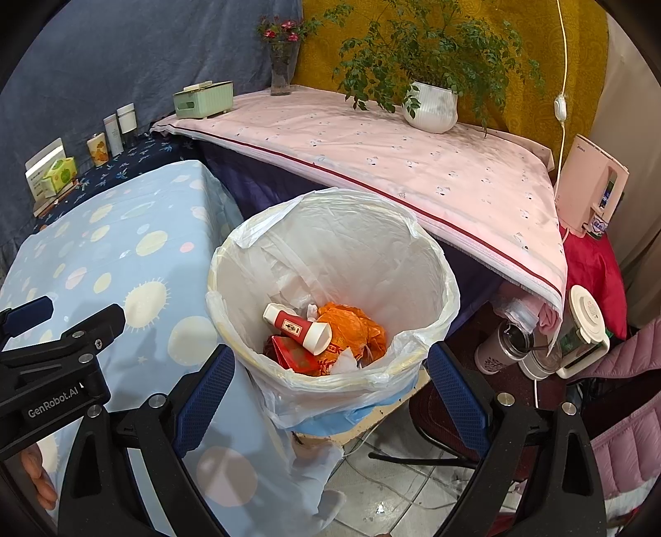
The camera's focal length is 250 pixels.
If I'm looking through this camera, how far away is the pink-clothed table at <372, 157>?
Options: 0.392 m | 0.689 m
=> 0.392 m
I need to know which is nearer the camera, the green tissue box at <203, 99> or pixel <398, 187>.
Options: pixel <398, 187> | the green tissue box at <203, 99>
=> pixel <398, 187>
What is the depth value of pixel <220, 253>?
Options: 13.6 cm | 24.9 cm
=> 24.9 cm
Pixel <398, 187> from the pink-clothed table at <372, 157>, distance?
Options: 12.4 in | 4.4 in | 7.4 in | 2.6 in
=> 4.4 in
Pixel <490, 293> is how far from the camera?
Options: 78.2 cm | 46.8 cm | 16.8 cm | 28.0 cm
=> 46.8 cm
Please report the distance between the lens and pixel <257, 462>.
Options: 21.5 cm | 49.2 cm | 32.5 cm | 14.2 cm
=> 14.2 cm
